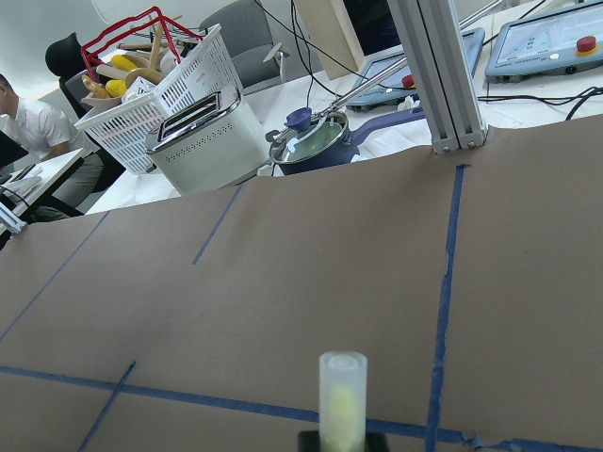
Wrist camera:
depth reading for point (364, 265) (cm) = 51.8
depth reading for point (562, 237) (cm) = 42.2
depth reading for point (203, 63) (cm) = 131.7
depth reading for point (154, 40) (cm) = 123.5
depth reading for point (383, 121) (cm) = 75.3
